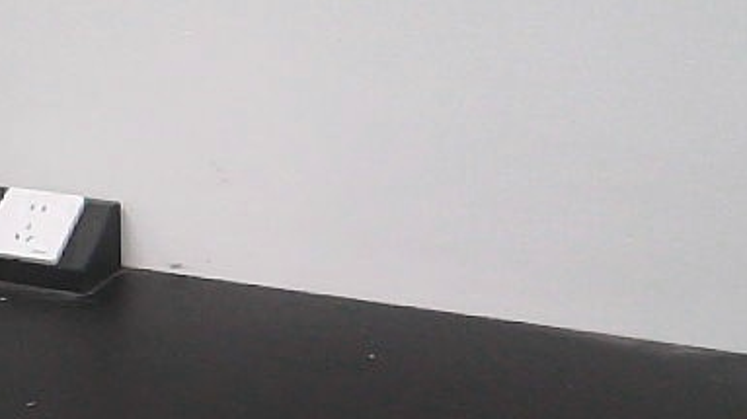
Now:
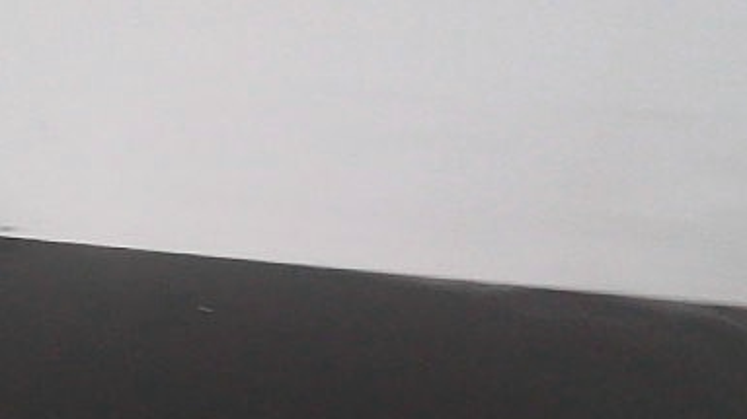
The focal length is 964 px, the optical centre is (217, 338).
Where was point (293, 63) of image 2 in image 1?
[472, 112]
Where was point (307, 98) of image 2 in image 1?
[485, 147]
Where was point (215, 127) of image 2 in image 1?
[388, 174]
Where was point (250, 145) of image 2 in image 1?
[423, 192]
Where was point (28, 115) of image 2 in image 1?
[205, 159]
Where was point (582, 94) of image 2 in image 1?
out of view
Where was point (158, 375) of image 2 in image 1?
[322, 418]
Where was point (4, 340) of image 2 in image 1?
[173, 375]
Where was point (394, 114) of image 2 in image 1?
[577, 165]
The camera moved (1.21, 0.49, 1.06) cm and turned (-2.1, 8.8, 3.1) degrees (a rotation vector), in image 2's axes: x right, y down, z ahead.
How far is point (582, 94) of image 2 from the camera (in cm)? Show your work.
In image 1: out of view, so can't triangulate
Depth ~ 82.1 cm
